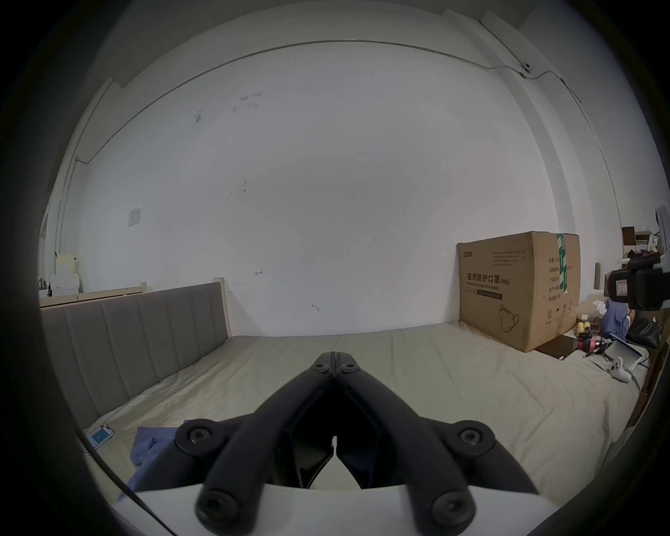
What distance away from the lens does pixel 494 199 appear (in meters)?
1.093

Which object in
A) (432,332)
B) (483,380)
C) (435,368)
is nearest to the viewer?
(483,380)

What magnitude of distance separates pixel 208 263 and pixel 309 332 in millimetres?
815

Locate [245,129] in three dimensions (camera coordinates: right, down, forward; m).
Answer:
(-0.669, -1.035, 1.133)

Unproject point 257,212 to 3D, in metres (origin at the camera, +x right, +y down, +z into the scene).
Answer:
(-0.490, -0.354, 1.146)

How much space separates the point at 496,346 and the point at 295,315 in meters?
1.089

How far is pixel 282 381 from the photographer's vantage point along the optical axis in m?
0.622

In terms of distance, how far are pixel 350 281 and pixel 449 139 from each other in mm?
1276

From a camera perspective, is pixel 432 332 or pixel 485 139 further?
pixel 485 139

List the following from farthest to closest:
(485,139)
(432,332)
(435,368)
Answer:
(485,139), (432,332), (435,368)

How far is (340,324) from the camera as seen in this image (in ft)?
3.764

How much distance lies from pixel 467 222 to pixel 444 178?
0.338m

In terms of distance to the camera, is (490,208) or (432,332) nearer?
(432,332)

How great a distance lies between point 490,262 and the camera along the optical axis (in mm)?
799

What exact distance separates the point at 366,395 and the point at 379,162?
1303mm

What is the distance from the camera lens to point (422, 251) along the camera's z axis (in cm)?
112.7

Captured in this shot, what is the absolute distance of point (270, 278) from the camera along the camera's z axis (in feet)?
3.784

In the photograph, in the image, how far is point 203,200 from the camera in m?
1.152

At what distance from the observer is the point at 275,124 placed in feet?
3.698

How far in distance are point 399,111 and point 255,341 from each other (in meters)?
1.835

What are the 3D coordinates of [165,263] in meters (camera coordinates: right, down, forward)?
(-1.319, -0.037, 1.169)

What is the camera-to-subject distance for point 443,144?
1094mm
